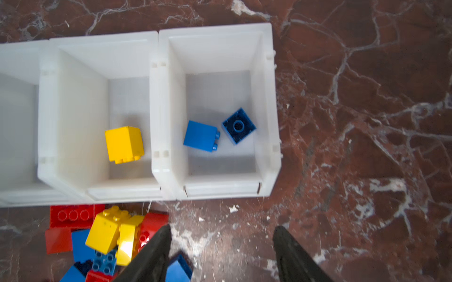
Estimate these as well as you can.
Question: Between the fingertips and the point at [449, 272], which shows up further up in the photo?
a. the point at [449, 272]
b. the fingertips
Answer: b

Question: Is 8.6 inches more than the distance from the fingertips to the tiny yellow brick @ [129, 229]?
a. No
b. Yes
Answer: b

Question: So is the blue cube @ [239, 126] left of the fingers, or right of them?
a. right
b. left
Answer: a

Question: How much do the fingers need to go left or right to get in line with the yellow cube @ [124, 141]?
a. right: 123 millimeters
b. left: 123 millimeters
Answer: b

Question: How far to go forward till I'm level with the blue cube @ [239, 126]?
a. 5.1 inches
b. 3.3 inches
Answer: a

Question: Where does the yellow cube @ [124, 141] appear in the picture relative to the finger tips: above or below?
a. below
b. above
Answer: b

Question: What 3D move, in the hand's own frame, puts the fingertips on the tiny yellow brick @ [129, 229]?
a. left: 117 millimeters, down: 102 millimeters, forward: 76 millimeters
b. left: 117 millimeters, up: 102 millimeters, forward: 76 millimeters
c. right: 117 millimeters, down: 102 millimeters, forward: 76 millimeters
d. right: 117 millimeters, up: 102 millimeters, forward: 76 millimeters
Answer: a

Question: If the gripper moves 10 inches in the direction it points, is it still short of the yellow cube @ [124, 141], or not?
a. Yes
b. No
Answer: b

